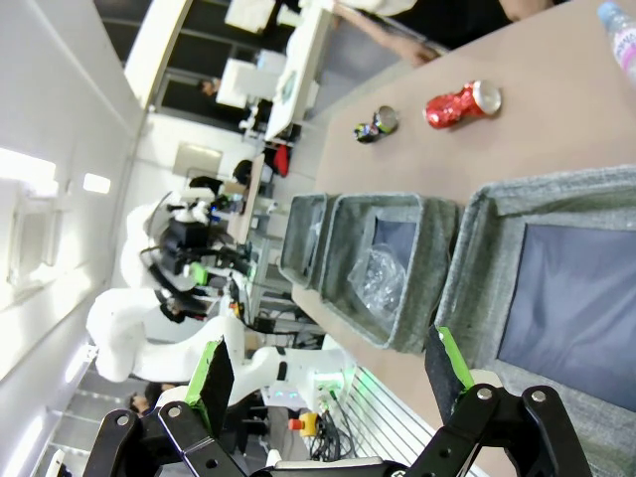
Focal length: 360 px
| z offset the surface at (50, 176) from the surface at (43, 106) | 0.45 meters |
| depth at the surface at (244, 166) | 2.75 meters |
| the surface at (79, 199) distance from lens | 3.27 meters |
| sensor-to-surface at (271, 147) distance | 5.79 meters |
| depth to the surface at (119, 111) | 3.84 meters |
